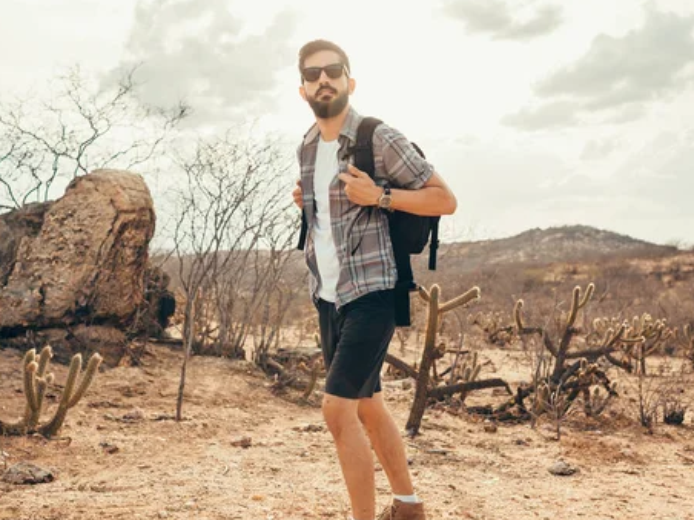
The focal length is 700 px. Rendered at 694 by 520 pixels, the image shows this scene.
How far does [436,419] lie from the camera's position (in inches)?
246

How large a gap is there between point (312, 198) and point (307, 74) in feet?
1.66

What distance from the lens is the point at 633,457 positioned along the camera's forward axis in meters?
5.11

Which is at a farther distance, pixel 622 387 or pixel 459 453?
pixel 622 387

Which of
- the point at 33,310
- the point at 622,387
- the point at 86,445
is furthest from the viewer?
the point at 622,387

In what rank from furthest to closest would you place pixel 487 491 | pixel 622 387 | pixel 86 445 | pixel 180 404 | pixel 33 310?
1. pixel 622 387
2. pixel 33 310
3. pixel 180 404
4. pixel 86 445
5. pixel 487 491

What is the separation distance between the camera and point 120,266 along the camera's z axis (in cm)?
746

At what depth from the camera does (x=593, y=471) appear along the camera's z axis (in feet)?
15.2

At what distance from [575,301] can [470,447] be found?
1.89m

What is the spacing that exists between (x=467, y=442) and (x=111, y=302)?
13.3ft

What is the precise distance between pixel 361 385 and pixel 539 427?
155 inches

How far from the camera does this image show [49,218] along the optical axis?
726 centimetres

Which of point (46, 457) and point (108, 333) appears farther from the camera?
point (108, 333)

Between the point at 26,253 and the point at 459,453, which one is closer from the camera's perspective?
the point at 459,453

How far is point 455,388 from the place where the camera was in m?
5.44

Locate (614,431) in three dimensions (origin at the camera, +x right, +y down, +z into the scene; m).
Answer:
(2.27, 1.45, 6.01)

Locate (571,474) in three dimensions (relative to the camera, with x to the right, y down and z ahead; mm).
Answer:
(1441, 1377, 4552)

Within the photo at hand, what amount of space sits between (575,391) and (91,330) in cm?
479

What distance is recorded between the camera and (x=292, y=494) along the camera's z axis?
3.69m

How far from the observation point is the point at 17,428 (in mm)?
4720

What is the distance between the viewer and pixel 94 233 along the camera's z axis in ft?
23.6

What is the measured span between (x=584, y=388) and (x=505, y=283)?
2301 centimetres

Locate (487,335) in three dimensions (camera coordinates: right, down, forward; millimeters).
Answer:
(2760, 1478, 13881)
